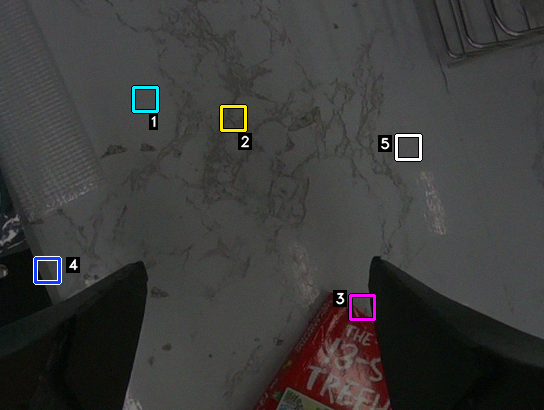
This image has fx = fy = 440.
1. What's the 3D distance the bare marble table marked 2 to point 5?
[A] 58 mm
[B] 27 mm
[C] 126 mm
[C]
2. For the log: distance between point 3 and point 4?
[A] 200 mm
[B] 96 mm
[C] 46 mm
[A]
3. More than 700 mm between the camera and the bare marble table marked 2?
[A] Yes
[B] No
[B]
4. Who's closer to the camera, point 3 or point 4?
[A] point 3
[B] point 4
[B]
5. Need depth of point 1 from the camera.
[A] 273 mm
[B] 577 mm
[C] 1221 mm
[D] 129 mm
[A]
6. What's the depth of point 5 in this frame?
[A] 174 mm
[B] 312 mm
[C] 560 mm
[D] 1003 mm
[B]
